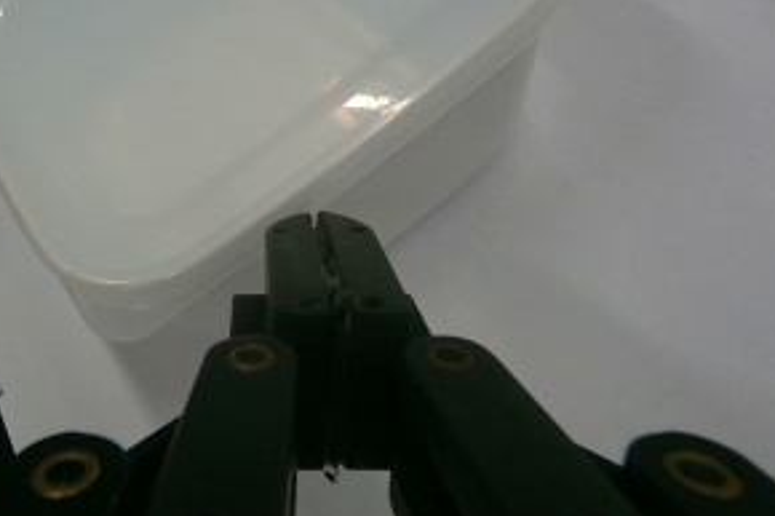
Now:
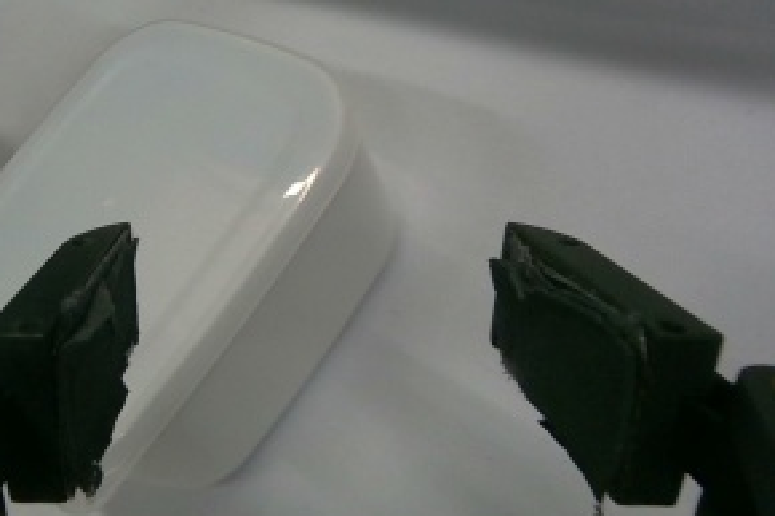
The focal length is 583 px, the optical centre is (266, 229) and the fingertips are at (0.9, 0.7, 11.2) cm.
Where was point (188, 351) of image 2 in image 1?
[263, 213]
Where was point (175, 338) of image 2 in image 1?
[244, 195]
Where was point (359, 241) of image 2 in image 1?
[479, 132]
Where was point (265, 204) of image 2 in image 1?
[389, 70]
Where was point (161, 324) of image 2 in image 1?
[226, 175]
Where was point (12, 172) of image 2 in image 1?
out of view
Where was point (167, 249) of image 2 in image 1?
[251, 85]
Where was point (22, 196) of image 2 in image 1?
out of view
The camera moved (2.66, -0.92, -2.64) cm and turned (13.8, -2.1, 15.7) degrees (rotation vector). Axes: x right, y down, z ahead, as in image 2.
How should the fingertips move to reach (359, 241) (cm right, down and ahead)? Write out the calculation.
In image 1: (479, 132)
Lens distortion: small
With the camera's turn undone = (479, 132) rotated by (-13.8, 2.1, -15.7) degrees = (483, 215)
Disparity in x = 483 - 359 = 124 px
Pixels from centre = 483 - 266 = 217 px
Depth = (focal length · move right - pixels from centre · move ahead) / disparity = (583 · 2.66 - 217 · (-2.64)) / 124 = (1550.78 - (-572.88)) / 124 = 2123.66 / 124 = 17.1 cm
Right of the camera = (x - centre x) · depth / focal length = (359 - 266) · 17.1 / 583 = 2.7 cm
Down from the camera = (y - centre y) · depth / focal length = (241 - 229) · 17.1 / 583 = 0.4 cm
From the fingertips = (right, down, depth) - fingertips = (2.7, 0.4, 17.1) - (0.9, 0.7, 11.2) = (1.8, -0.3, 5.9) cm
Between the fingers? no
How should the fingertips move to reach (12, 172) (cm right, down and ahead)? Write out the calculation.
In image 1: out of view, so can't triangulate
Estimated depth ≈ 19.3 cm
Right of the camera = (x - centre x) · depth / focal length = (12 - 266) · 19.3 / 583 = -8.4 cm
Down from the camera = (y - centre y) · depth / focal length = (172 - 229) · 19.3 / 583 = -1.9 cm
From the fingertips = (right, down, depth) - fingertips = (-8.4, -1.9, 19.3) - (0.9, 0.7, 11.2) = (-9.3, -2.6, 8.1) cm
Between the fingers? no
